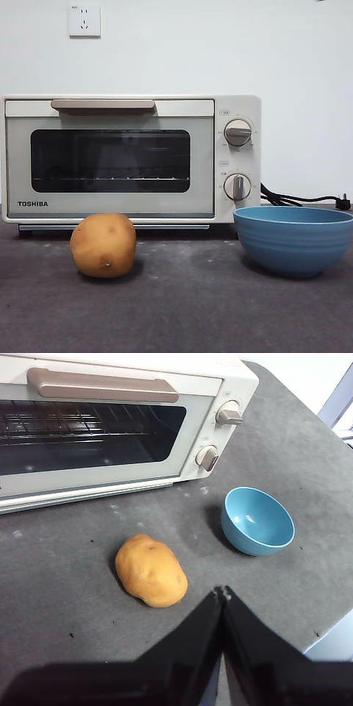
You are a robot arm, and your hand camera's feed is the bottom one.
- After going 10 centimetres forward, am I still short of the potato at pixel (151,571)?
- yes
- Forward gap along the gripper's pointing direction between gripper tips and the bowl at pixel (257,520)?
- around 42.1 centimetres
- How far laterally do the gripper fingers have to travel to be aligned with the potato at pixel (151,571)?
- left 7.6 centimetres
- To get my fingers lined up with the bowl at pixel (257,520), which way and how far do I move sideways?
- right 5.9 centimetres
